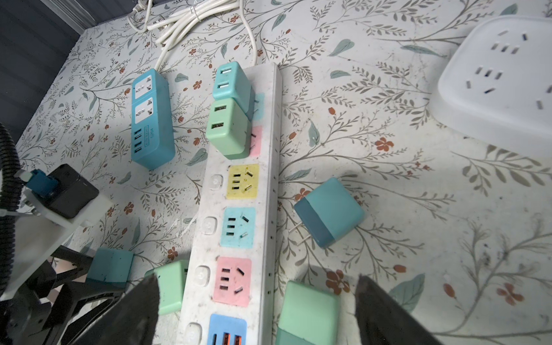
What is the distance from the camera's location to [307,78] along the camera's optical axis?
0.908ft

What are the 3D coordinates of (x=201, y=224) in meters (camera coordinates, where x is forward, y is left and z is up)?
(0.217, 0.076, -0.049)

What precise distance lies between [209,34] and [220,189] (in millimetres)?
297

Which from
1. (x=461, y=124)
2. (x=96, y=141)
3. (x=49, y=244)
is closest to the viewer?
(x=49, y=244)

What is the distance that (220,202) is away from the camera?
0.718ft

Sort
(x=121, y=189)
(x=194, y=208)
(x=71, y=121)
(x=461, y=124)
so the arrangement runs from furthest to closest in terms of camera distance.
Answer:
(x=71, y=121) > (x=121, y=189) > (x=194, y=208) > (x=461, y=124)

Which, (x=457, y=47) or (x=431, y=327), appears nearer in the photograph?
(x=431, y=327)

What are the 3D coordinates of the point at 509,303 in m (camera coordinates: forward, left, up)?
(0.165, -0.153, -0.081)

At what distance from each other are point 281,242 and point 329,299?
0.211ft

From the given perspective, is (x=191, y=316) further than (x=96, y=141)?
No

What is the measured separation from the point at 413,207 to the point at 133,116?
36.6 cm

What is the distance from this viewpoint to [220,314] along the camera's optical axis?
7.28 inches

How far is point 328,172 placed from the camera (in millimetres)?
229

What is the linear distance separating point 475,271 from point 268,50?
0.313 meters

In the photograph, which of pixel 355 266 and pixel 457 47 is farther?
pixel 457 47

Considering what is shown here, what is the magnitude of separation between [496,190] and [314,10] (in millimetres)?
288

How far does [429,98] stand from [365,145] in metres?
0.074

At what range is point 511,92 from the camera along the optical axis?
7.00 inches

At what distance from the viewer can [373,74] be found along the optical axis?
9.90 inches

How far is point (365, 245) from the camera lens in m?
0.199

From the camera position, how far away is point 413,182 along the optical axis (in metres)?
0.204

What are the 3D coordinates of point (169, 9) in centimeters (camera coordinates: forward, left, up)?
(45.3, 23.7, 33.8)

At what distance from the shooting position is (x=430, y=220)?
19.2cm
